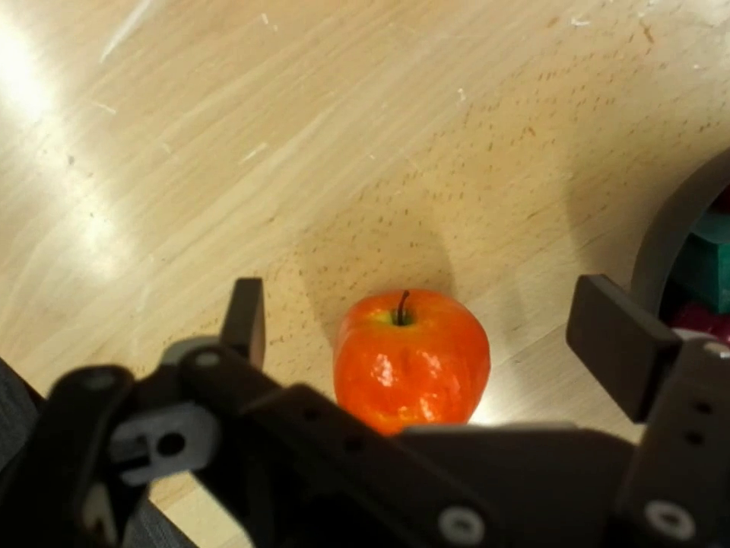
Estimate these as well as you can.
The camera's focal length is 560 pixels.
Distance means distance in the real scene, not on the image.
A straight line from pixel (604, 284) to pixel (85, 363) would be 29.7 centimetres long.
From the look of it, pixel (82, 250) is 31.2 centimetres from the camera.
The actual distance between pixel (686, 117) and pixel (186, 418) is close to 28.4 centimetres.
